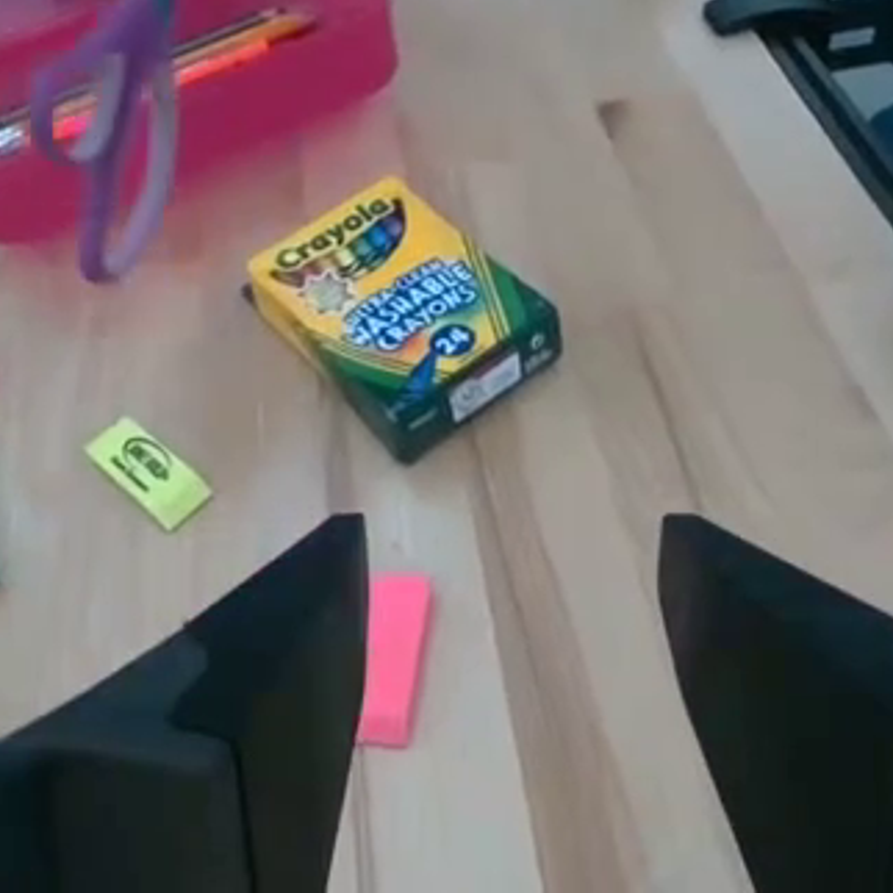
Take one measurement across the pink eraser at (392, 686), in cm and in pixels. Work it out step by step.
Physical size ~ 5.1 cm
Edges: (387, 748), (402, 574)
Apparent size = sqrt((402 - 387)**2 + (748 - 574)**2) = 175 px
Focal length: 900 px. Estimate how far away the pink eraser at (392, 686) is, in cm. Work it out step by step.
Distance from the camera = focal length * physical size / apparent size = 900 * 5.1 / 175 = 26.2 cm
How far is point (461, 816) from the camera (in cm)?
23.6
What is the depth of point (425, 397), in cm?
29.3
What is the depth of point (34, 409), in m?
0.345
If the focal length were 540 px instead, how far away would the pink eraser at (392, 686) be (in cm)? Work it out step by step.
Distance from the camera = focal length * physical size / apparent size = 540 * 5.1 / 175 = 15.7 cm
